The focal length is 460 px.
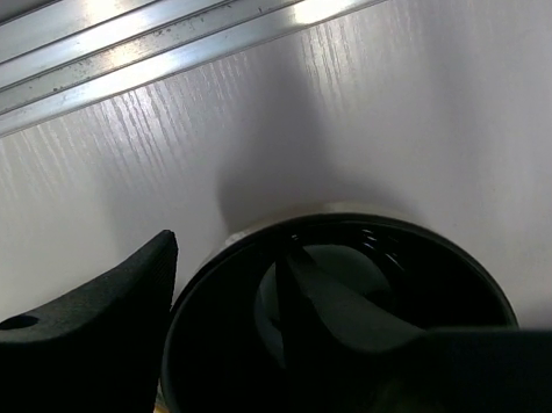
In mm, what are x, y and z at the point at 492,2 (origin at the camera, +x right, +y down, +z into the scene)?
(76, -72, 162)

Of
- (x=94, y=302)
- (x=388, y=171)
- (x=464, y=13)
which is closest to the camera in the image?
(x=94, y=302)

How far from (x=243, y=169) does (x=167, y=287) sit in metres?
0.069

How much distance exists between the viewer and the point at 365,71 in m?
0.170

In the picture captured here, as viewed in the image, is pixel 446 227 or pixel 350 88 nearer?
pixel 350 88

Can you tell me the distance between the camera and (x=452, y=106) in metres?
0.176

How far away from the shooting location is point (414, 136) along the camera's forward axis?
0.589 feet

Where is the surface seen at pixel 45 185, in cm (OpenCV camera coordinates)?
(-9.6, -0.9, 18.3)

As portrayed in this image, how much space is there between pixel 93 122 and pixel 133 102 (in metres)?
0.018

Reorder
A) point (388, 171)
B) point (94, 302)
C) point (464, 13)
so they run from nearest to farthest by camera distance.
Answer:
point (94, 302)
point (464, 13)
point (388, 171)

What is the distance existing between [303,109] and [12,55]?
4.89 inches

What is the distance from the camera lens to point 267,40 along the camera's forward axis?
0.165 metres

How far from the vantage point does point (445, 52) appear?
0.168 metres

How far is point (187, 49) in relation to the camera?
0.572 ft

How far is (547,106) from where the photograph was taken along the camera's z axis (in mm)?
176

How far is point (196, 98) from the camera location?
17.2cm

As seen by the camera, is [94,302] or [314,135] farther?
[314,135]

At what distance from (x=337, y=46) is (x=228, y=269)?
9.1cm

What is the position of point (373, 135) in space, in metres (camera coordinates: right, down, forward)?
(0.038, -0.028, 0.179)

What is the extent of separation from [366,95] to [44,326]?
139 millimetres

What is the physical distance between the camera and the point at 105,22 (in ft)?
0.574

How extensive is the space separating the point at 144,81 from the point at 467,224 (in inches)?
5.64

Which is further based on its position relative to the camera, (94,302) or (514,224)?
(514,224)
